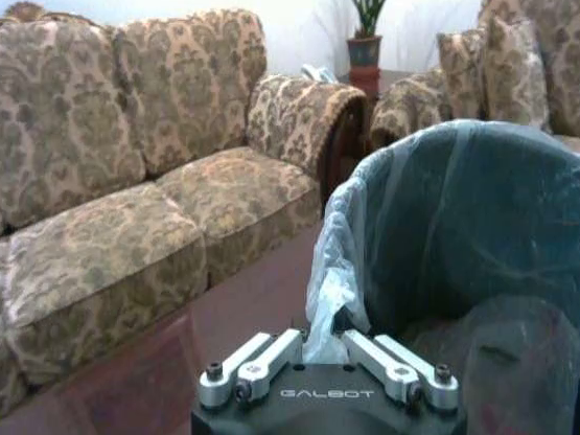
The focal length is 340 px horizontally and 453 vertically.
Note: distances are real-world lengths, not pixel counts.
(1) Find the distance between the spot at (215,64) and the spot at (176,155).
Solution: 0.41 metres.
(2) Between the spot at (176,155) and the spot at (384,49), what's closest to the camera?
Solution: The spot at (176,155).
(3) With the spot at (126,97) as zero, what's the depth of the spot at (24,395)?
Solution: -0.61 metres.
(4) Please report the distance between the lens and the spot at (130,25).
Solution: 1.57 metres.
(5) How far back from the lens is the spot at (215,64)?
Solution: 1.74 metres.
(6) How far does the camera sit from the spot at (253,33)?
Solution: 1.85 metres.
